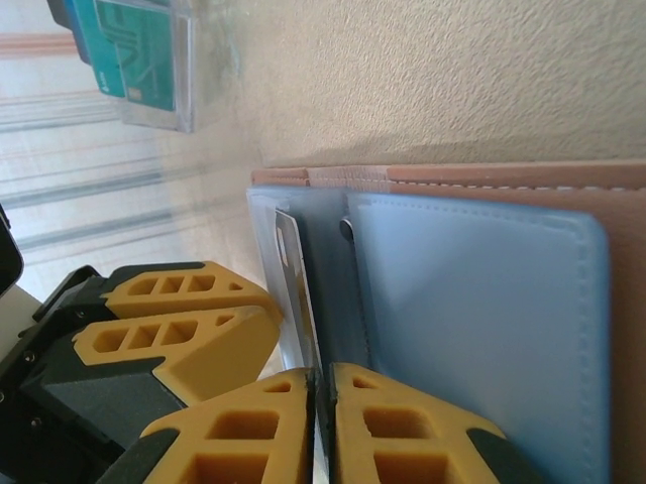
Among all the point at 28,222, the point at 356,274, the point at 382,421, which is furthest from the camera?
the point at 28,222

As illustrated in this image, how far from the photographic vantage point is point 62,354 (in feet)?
0.421

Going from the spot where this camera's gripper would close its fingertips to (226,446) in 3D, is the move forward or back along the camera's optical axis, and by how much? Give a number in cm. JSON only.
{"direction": "back", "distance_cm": 3.4}

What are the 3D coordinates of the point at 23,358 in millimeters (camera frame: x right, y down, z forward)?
(-99, 40, 132)

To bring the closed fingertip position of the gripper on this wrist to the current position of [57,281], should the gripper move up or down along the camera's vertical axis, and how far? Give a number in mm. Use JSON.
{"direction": "down", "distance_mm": 39}

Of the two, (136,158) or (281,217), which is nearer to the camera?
(281,217)

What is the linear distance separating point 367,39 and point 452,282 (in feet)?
0.179

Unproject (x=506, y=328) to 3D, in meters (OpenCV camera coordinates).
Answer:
(0.029, 0.014, 0.063)

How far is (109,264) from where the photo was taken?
71.1 centimetres

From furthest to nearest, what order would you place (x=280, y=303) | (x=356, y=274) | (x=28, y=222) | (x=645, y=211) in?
(x=28, y=222) → (x=280, y=303) → (x=356, y=274) → (x=645, y=211)

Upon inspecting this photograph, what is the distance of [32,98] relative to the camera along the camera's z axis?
0.617 metres

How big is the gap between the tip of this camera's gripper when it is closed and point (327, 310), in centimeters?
2.6

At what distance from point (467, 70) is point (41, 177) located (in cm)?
75.3

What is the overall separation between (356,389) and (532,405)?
1.19 inches

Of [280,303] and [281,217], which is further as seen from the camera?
[280,303]

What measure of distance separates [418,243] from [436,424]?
0.033m

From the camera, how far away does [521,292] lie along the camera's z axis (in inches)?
2.31

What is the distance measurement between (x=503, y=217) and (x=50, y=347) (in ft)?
0.498

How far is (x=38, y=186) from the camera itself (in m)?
0.642

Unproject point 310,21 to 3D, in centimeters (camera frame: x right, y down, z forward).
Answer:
(-0.3, -5.8, 10.5)

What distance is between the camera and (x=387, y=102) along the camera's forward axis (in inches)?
3.36

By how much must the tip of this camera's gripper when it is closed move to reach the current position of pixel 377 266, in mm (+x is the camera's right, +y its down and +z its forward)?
(13, -27, 2)

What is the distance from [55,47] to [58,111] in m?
0.096

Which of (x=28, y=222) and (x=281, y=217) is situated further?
(x=28, y=222)

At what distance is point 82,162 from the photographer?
0.662m

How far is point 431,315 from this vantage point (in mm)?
80

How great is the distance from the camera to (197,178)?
0.338 metres
